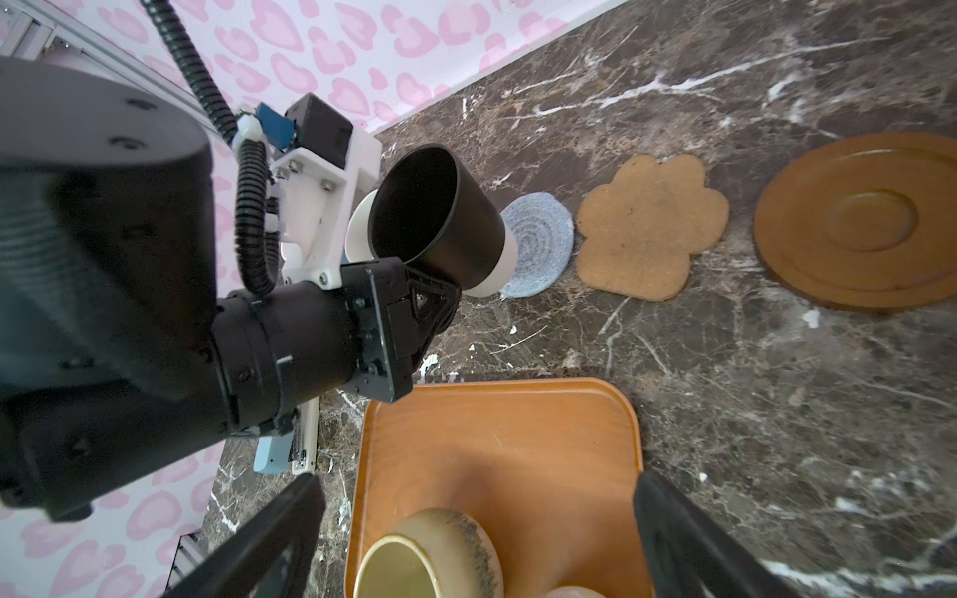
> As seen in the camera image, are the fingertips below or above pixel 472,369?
Below
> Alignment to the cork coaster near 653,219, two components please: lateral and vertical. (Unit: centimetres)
Right: 15.3 cm, up: 1.6 cm
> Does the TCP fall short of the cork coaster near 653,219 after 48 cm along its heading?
No
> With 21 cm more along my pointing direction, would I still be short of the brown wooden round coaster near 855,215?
No
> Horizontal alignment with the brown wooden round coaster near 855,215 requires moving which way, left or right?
Right
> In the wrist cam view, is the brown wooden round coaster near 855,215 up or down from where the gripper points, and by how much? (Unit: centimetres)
Up: 3.7 cm
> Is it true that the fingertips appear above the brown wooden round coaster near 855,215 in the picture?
No
